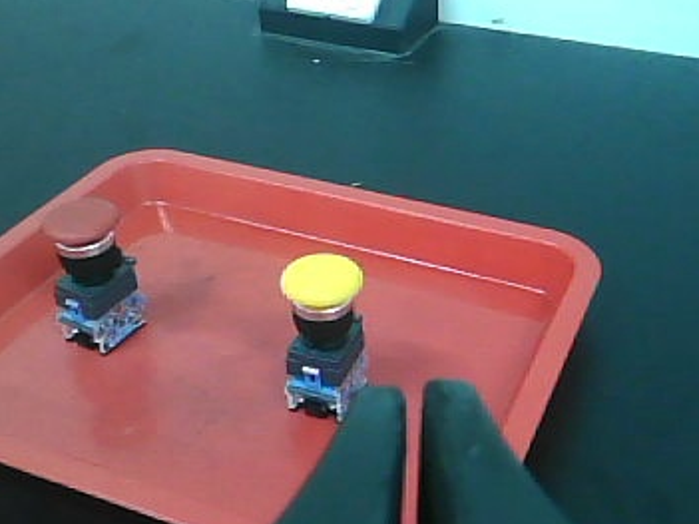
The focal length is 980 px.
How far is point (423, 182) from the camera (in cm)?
68.3
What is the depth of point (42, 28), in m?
0.93
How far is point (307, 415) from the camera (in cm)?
48.6
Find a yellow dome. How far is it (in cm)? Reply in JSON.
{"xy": [321, 281], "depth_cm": 45.3}
